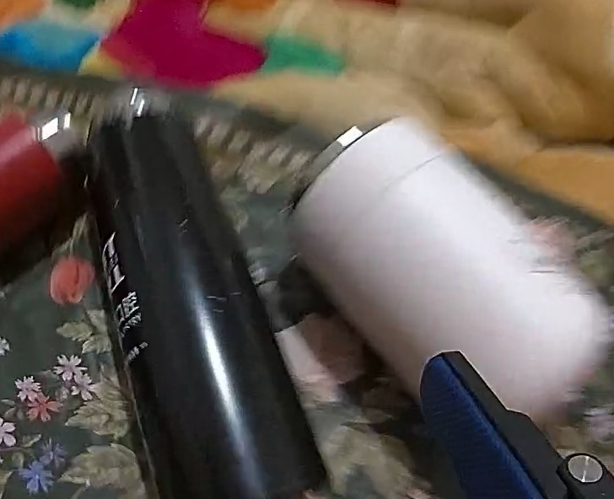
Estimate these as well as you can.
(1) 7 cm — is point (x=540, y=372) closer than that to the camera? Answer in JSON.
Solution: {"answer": false}
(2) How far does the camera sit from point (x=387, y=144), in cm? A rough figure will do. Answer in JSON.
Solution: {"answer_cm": 21}
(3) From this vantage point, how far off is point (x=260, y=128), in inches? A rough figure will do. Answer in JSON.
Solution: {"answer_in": 17}
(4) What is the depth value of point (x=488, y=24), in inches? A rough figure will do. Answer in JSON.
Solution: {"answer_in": 21}
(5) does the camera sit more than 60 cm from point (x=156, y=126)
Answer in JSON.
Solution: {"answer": false}
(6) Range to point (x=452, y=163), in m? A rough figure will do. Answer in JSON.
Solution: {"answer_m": 0.21}
